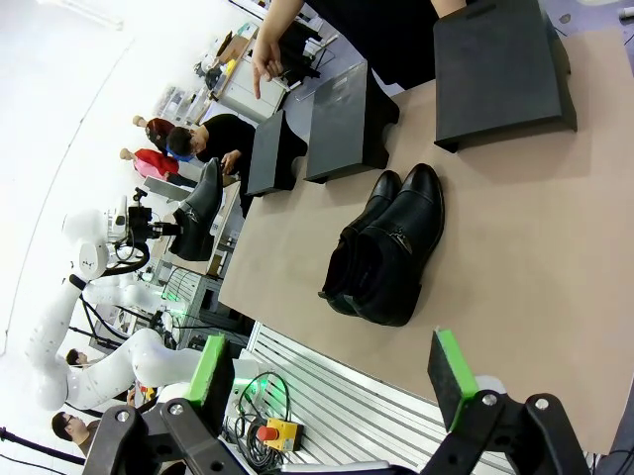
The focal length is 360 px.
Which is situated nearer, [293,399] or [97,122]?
[293,399]

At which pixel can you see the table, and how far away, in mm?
[515, 248], 414 mm

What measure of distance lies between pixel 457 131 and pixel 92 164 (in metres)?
5.10

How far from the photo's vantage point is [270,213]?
3.624ft

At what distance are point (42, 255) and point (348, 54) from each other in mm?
4456

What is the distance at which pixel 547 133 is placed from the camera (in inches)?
16.45

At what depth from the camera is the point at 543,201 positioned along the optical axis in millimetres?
398

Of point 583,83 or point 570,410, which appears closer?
point 570,410

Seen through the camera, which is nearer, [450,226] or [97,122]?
[450,226]

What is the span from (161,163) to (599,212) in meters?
5.16

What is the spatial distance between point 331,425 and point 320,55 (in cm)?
390.8

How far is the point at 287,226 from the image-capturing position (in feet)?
3.20

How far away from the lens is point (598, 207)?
12.94 inches

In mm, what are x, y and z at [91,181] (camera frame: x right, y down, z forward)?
(-3125, -868, 4245)

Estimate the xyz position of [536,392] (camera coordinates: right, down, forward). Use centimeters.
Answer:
(24.1, 16.3, 32.2)

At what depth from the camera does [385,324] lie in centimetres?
51.4

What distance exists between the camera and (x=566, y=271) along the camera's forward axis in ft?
1.13

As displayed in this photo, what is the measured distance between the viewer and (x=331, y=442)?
2.370 feet
